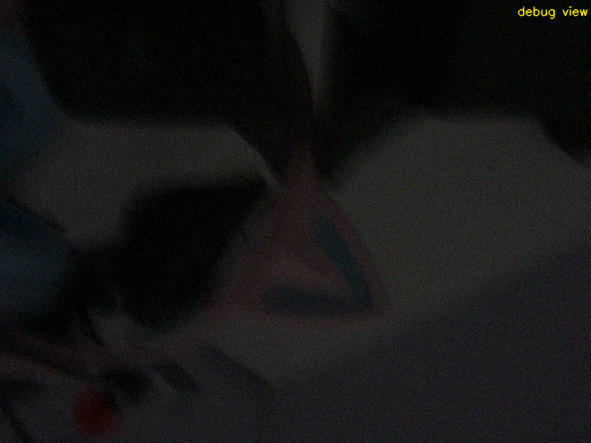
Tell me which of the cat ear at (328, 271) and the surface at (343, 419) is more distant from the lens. the surface at (343, 419)
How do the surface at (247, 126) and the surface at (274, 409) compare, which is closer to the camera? the surface at (247, 126)
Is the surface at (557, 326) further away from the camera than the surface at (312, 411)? nope
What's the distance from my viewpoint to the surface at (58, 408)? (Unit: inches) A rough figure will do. roughly 23 in
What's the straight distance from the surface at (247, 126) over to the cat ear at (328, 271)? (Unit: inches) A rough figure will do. roughly 2 in
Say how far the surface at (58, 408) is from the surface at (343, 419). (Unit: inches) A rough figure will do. roughly 20 in
